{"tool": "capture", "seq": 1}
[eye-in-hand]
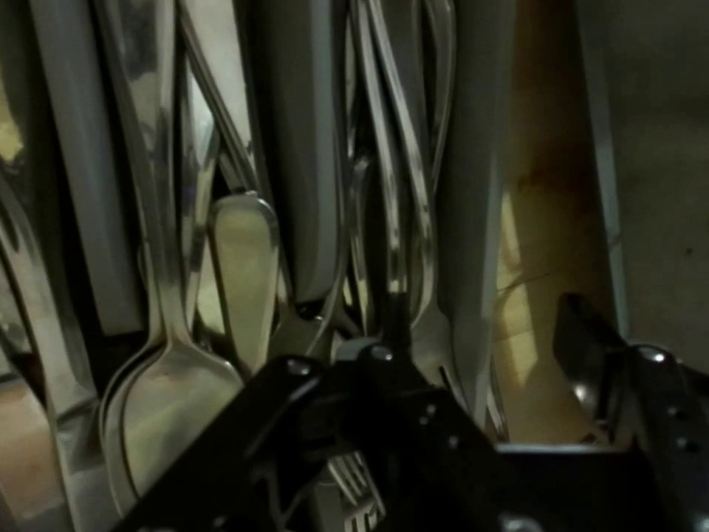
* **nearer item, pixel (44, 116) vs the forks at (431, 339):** Pixel (44, 116)
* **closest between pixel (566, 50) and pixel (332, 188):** Pixel (332, 188)
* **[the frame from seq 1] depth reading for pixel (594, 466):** 0.09 metres
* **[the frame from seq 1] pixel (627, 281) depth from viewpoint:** 0.20 metres
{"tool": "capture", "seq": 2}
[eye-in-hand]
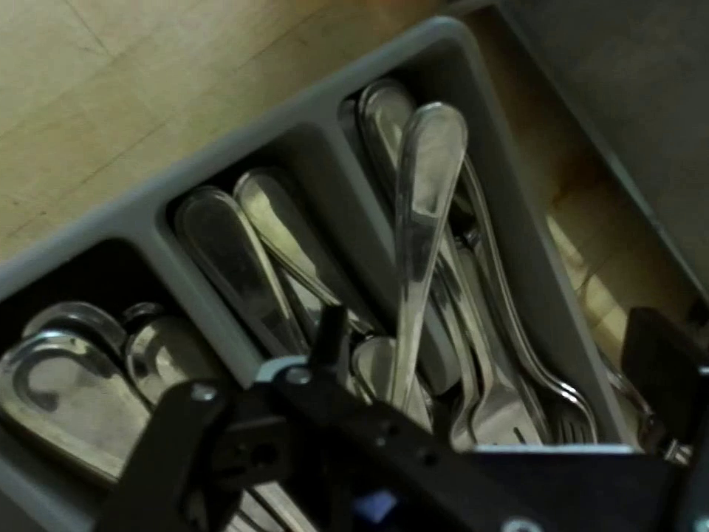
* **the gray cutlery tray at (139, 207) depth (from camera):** 0.15 metres
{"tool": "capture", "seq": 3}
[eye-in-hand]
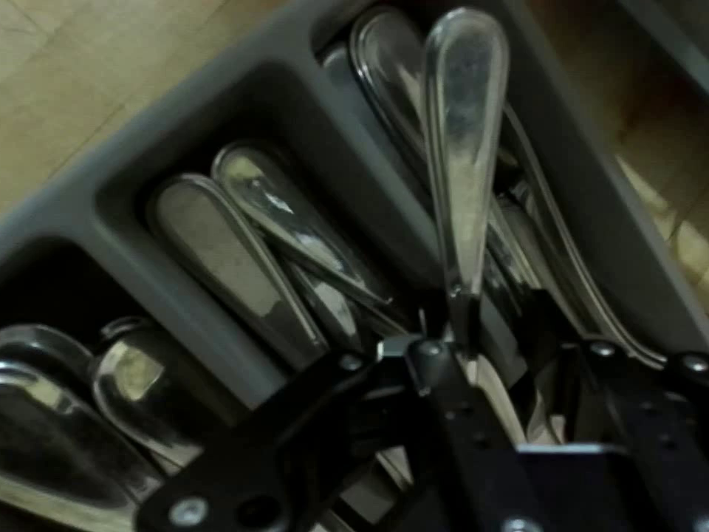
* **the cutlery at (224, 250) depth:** 0.16 metres
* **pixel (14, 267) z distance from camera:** 0.12 metres
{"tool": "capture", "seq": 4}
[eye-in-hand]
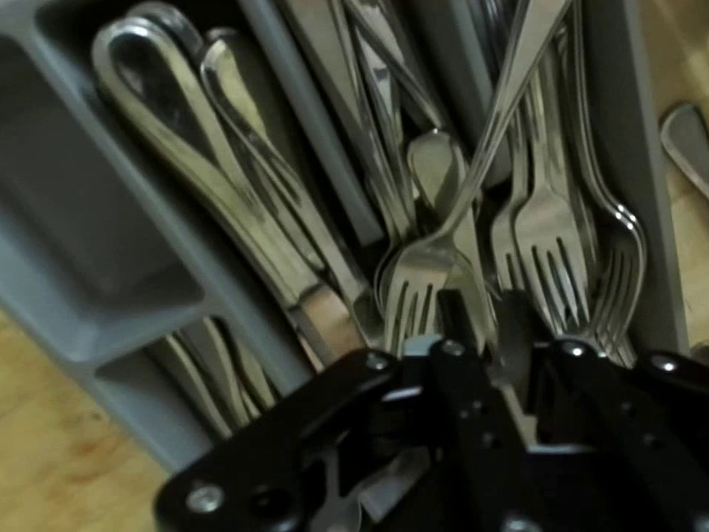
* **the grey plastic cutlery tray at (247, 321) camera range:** 0.23 metres
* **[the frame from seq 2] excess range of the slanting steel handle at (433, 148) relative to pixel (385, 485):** 0.09 metres
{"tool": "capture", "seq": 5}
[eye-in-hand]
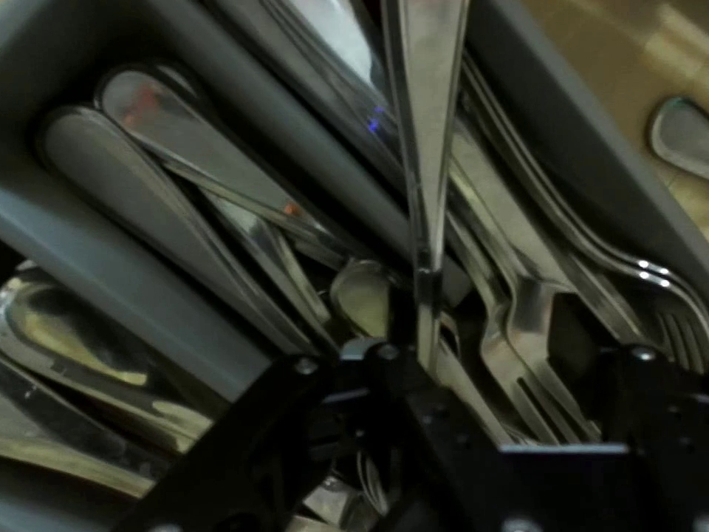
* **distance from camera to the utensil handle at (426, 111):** 0.13 metres
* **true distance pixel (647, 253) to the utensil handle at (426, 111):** 0.10 metres
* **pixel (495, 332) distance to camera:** 0.17 metres
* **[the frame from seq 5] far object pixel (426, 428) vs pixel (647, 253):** Pixel (647, 253)
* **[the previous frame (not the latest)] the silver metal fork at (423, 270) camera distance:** 0.24 metres
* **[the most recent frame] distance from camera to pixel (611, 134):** 0.15 metres
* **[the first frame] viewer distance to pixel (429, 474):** 0.08 metres
